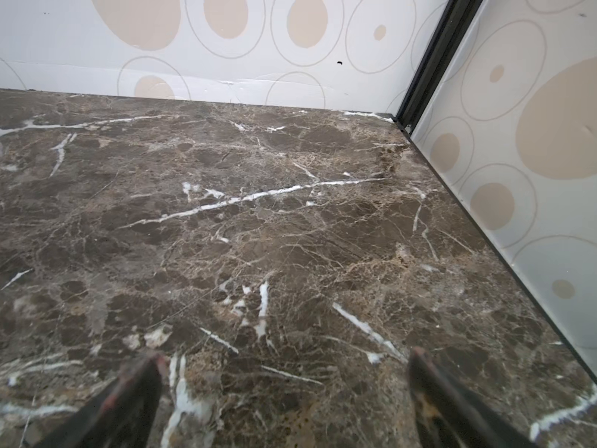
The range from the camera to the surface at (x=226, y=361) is 156 millimetres.
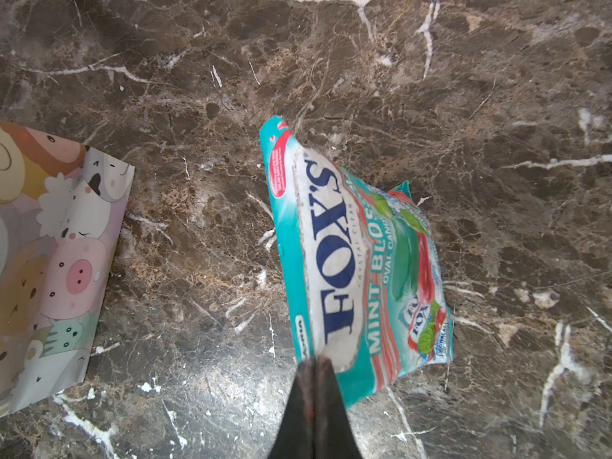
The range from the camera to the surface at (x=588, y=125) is 189 millimetres.
